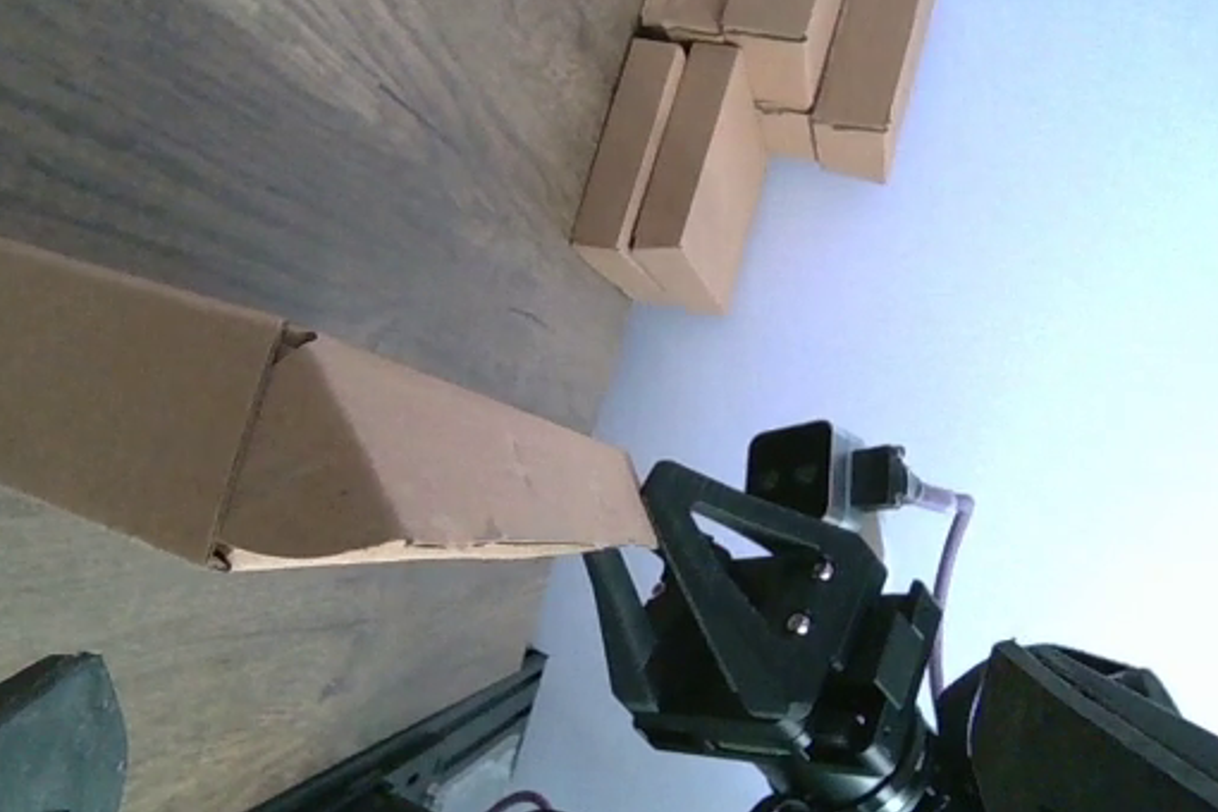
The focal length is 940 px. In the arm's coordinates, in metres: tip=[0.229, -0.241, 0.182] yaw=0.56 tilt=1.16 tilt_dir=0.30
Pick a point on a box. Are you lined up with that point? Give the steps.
Box: at (189, 423)
Spot straight below the gripper: (168, 551)
Offset right in the picture ≈ 0.011 m
Offset up in the picture ≈ 0.011 m
Picture right, in the arm's axes = (cos(yaw), sin(yaw)) = (cos(0.56), sin(0.56)) = (0.847, 0.531)
Picture up, in the arm's axes = (-sin(yaw), cos(yaw)) = (-0.531, 0.847)
Move = offset right × picture right + offset up × picture up = 0.011 × (0.847, 0.531) + 0.011 × (-0.531, 0.847) = (0.003, 0.015) m
New position = tip + move = (0.229, -0.241) + (0.003, 0.015) = (0.232, -0.226) m
Distance to move = √(0.003² + 0.015²) = 0.015 m
Lined up (within 0.02 m)? 0.015 < 0.02, so yes
